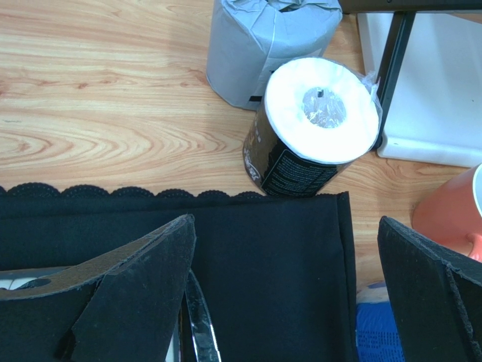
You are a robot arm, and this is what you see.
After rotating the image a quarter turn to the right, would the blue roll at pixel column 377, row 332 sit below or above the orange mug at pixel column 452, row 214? above
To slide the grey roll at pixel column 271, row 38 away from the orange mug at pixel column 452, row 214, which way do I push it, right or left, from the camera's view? left
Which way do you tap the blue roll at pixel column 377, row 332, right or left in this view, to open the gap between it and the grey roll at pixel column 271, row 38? right
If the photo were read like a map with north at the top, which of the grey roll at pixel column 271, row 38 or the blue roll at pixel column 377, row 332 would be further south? the blue roll
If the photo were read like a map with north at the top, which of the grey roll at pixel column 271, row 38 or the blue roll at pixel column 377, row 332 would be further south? the blue roll
